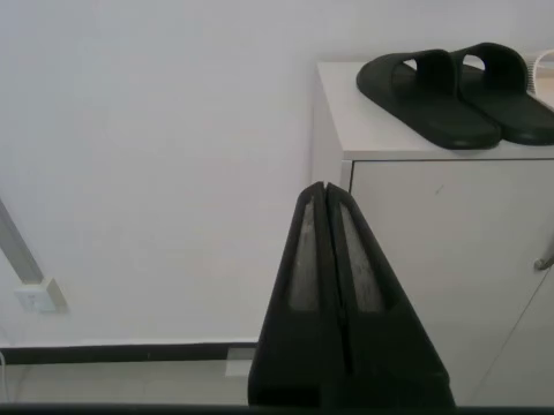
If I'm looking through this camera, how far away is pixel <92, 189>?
56.8 cm
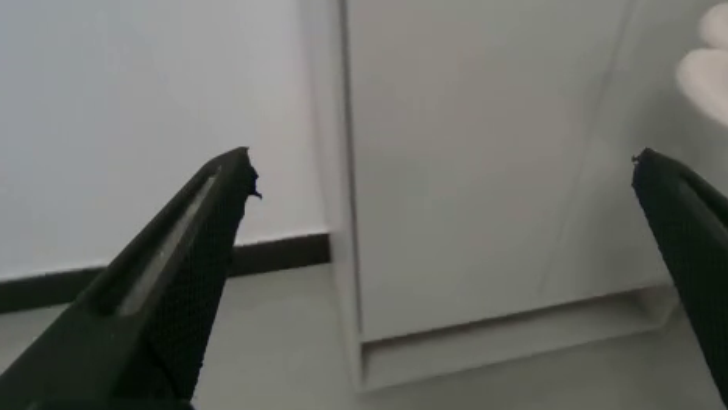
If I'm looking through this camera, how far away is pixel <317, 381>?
66.7 cm
